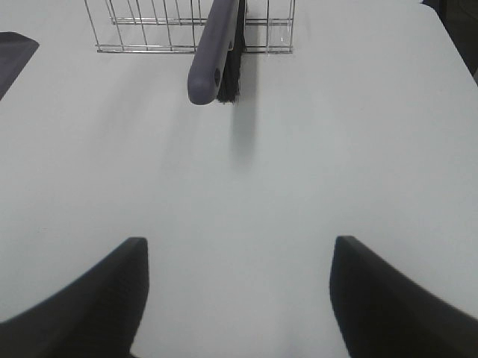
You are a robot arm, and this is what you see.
Question: To grab the brush seen at x=212, y=51, do I steer left or right?
Answer: left

Question: From the tips of the fingers, how far forward along the approach axis is the brush seen at x=212, y=51?
Answer: 27.4 cm

